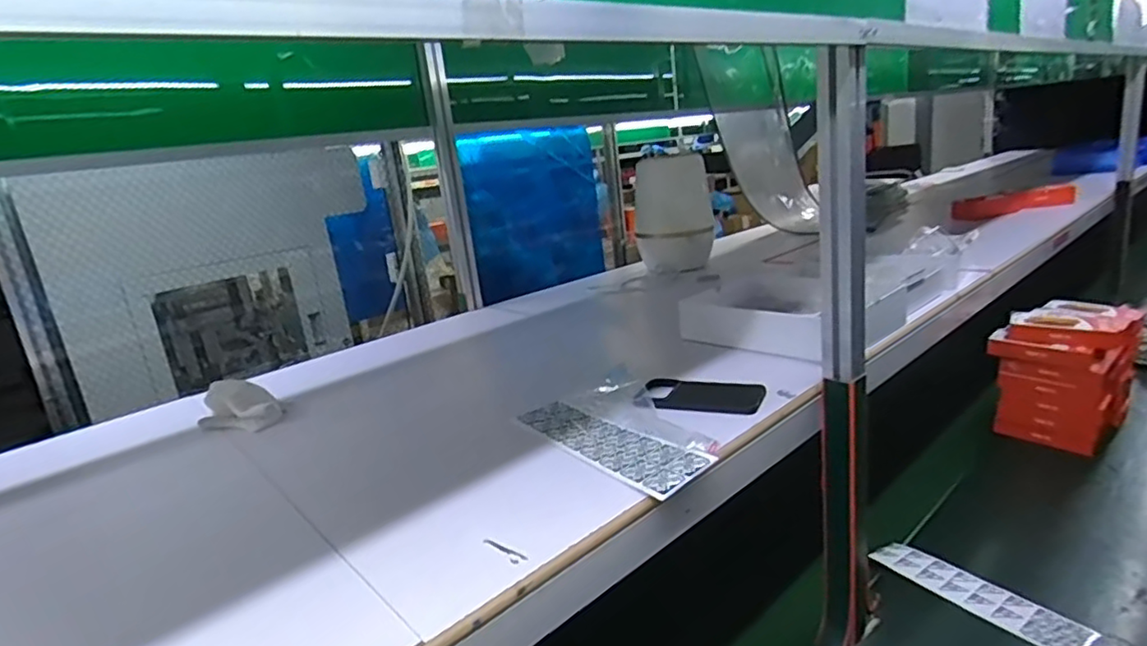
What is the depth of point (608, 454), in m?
0.745
